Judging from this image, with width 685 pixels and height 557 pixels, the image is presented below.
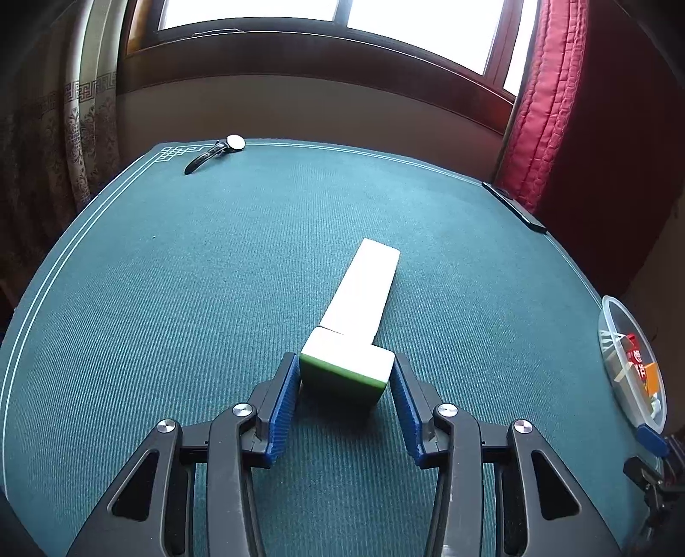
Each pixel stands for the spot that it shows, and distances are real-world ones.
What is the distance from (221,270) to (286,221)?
78 millimetres

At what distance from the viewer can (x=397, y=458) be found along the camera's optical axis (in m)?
0.109

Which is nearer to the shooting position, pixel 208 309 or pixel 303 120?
pixel 208 309

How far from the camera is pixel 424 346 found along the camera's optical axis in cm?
15.9

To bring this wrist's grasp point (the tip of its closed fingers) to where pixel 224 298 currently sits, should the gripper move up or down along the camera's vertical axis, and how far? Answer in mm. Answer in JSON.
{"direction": "up", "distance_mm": 30}

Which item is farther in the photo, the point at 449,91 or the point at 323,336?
the point at 449,91

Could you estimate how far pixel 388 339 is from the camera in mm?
158

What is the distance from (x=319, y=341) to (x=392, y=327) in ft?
0.226

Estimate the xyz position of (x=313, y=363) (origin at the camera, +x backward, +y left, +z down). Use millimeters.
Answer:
(-104, 12, 29)

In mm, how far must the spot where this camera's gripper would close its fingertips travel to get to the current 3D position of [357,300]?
37

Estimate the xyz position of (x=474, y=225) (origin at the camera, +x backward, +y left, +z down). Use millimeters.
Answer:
(-306, -171, -85)

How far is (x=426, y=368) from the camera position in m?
0.148

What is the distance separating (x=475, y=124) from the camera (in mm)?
545

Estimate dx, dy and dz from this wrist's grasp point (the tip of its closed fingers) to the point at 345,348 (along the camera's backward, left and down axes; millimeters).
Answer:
(21, -1, -10)

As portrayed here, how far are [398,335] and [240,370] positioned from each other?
96 mm

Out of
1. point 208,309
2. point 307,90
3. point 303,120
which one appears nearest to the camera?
point 208,309

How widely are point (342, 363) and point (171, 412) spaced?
0.089 meters

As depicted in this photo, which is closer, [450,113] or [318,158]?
[318,158]

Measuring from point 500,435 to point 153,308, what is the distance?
0.618 ft

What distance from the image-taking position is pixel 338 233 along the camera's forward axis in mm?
223

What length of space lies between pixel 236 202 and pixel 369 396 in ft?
0.699

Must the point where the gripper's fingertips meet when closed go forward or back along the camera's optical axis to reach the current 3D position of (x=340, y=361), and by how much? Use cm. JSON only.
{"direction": "back", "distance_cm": 2.6}

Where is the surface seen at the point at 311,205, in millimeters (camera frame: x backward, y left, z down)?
(-248, 30, -83)

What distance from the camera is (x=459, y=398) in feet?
0.452

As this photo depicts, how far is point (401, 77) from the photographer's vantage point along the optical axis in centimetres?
45.6

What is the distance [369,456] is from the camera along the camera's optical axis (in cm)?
10.8

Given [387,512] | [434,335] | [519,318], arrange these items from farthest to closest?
[519,318]
[434,335]
[387,512]
